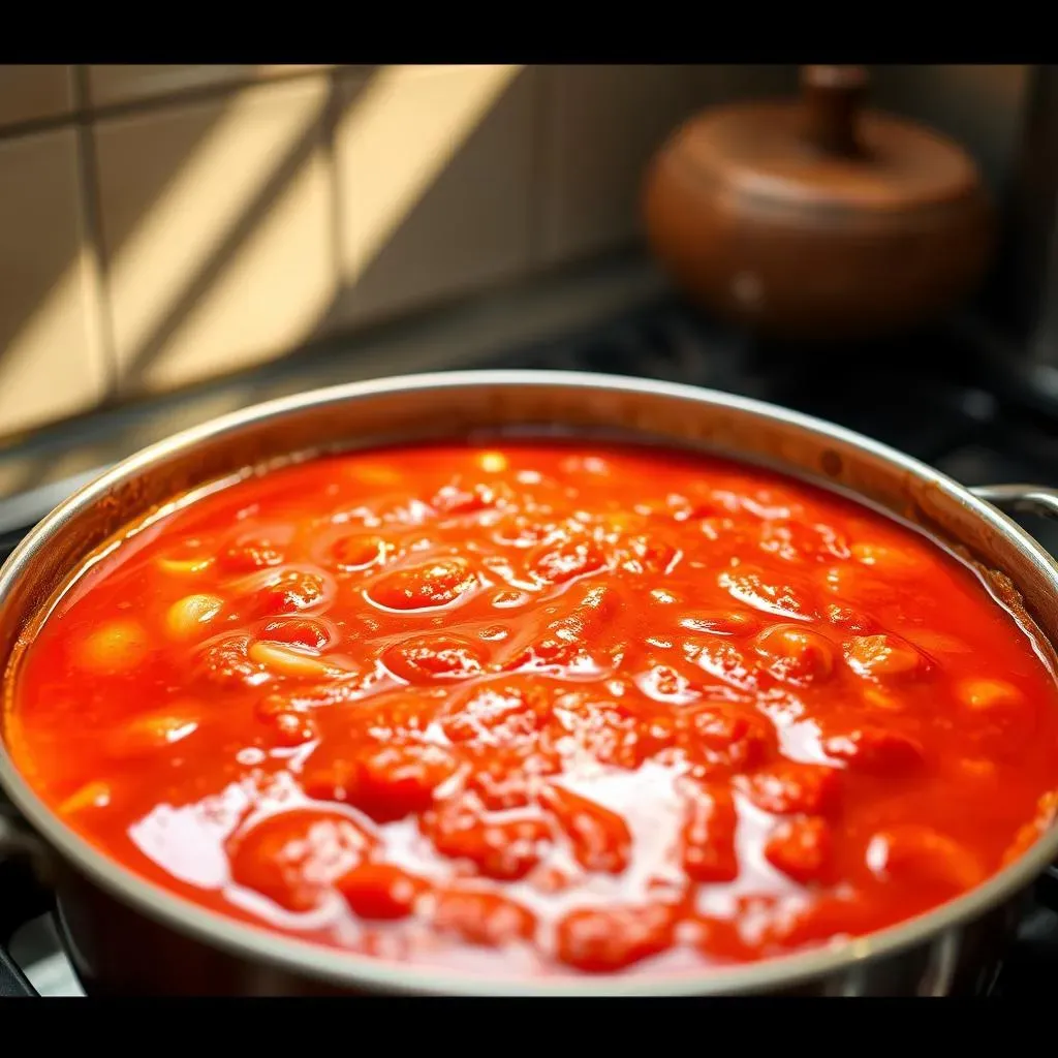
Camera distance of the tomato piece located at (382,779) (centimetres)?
61 centimetres
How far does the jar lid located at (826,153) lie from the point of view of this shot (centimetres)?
95 centimetres
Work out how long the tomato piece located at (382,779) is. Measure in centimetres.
4 centimetres
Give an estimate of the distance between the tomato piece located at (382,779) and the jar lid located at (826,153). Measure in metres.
0.45 metres
